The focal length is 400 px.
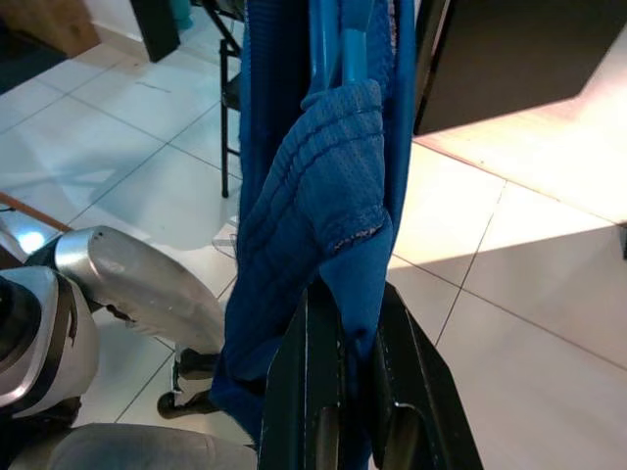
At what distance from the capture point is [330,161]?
0.076 metres

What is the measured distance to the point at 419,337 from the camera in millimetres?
75

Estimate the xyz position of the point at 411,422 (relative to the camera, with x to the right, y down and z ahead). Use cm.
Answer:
(1.6, 3.2, 6.3)

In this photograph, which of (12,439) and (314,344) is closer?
(314,344)

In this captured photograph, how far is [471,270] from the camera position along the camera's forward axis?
1023 millimetres

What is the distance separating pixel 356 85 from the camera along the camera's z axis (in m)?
0.090

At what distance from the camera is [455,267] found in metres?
1.028

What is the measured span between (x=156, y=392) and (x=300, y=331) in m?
0.971

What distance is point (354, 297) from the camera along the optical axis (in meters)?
0.072

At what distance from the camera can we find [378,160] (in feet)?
0.251

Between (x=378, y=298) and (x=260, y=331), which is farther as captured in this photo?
(x=260, y=331)

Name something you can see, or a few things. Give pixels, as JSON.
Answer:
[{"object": "mesh fabric", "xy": [314, 196]}]

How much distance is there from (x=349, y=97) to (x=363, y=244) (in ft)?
0.120

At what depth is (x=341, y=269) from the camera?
7.4cm

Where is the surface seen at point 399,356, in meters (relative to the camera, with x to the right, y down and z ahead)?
(0.015, 0.023, 0.069)

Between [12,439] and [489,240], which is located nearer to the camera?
[12,439]

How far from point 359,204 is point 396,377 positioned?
0.103ft
